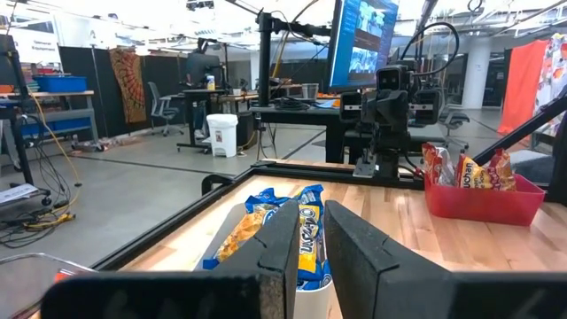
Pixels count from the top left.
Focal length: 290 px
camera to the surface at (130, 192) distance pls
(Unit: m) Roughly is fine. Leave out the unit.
3.0
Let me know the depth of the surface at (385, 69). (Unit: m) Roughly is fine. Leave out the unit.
0.6
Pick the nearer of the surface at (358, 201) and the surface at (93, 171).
surface at (358, 201)
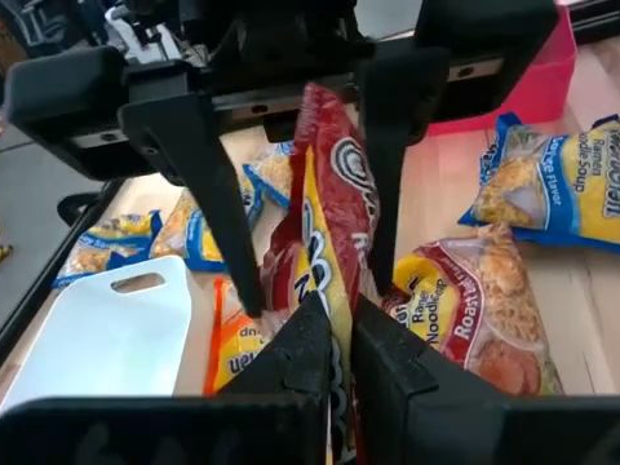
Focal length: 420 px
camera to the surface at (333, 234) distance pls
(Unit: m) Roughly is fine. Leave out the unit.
0.1
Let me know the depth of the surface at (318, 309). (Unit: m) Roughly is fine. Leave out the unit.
0.1
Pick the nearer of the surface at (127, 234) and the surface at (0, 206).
surface at (127, 234)
